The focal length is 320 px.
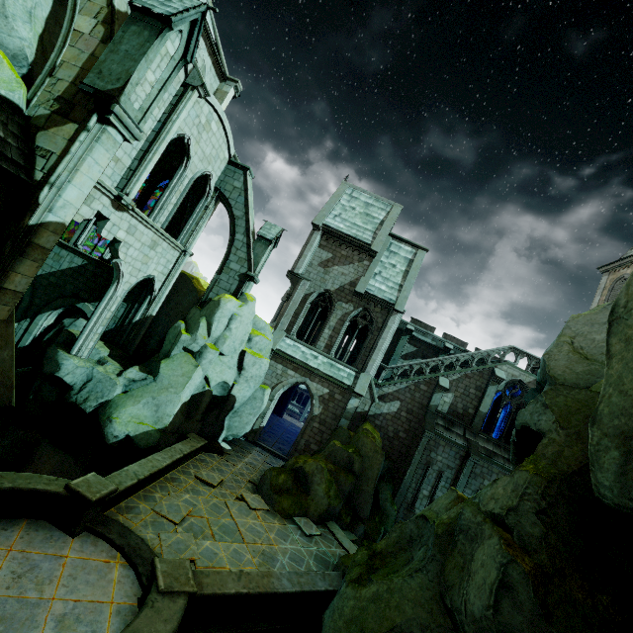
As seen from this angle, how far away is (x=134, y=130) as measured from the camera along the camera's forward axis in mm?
7375

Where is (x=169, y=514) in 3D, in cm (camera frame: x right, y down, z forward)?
(-485, 655, 1046)

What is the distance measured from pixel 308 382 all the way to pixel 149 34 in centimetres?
1851

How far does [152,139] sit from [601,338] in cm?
1943

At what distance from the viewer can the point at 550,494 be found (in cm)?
668

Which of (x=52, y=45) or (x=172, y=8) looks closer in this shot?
(x=172, y=8)

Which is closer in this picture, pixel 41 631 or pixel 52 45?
pixel 41 631

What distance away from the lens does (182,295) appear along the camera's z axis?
64.4ft

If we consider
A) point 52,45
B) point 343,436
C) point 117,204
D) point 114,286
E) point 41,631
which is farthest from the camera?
point 343,436

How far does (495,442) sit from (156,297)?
23702mm

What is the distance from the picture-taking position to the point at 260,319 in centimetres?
1995

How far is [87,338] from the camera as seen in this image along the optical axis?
15.2 m

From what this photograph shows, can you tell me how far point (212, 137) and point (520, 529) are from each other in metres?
20.4

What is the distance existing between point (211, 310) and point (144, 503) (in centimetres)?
891

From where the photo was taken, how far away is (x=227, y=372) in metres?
17.5

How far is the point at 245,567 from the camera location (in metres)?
9.87

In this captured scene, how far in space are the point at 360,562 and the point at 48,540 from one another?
8.29 metres

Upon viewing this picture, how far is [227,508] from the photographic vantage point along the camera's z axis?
1248 cm

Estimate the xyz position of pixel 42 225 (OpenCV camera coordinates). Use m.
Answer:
(-5.75, -1.92, 6.62)

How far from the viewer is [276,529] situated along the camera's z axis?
12.7m

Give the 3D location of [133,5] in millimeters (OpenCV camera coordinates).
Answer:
(-4108, -6964, 7086)

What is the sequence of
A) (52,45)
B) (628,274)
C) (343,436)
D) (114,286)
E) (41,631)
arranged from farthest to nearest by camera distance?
1. (628,274)
2. (343,436)
3. (114,286)
4. (52,45)
5. (41,631)

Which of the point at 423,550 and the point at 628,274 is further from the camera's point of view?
the point at 628,274
